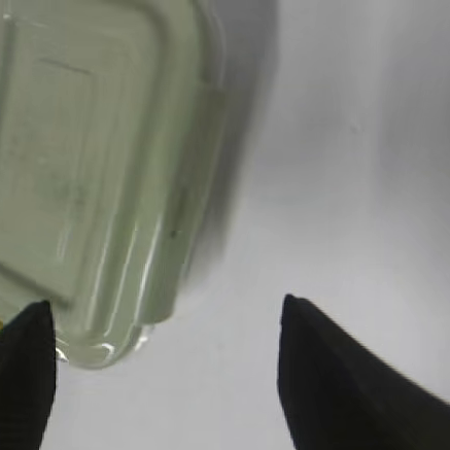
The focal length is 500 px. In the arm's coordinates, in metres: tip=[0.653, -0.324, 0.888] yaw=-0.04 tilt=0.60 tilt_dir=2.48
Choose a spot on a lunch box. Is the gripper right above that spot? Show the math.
Lunch box: at (87, 154)
Where the gripper would land: (272, 273)
Error right in the image ≈ -0.048 m
Error up in the image ≈ 0.046 m
Image right, in the arm's axes = (cos(yaw), sin(yaw)) = (cos(-0.04), sin(-0.04)) = (0.999, -0.040)
Image up, in the arm's axes = (-sin(yaw), cos(yaw)) = (0.040, 0.999)
Move = error right * image right + error up * image up = -0.048 * (0.999, -0.040) + 0.046 * (0.040, 0.999) = (-0.046, 0.048) m
New position = tip + move = (0.653, -0.324) + (-0.046, 0.048) = (0.607, -0.276) m
Length of the move = sqrt((-0.046)^2 + 0.048^2) = 0.066 m
Lined up (within 0.02 m)? 0.066 >= 0.02, so no
